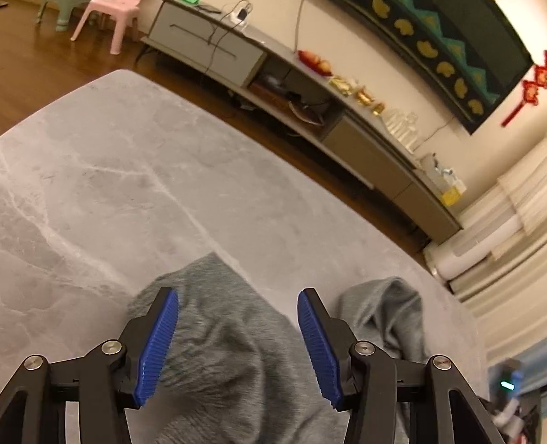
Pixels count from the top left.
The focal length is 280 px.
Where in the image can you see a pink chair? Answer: (118, 10)
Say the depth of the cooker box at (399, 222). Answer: Not found.
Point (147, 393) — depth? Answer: About 0.06 metres.
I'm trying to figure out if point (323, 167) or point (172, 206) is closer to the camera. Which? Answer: Point (172, 206).
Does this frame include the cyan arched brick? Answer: No.
